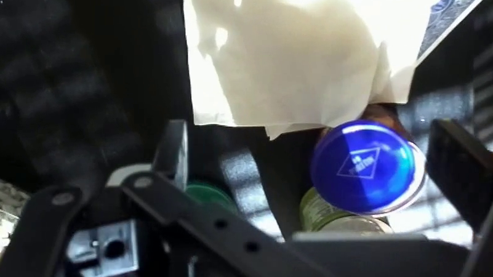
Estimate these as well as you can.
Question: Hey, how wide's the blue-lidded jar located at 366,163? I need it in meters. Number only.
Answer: 0.107

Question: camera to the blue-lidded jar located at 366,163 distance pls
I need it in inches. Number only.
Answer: 15.8

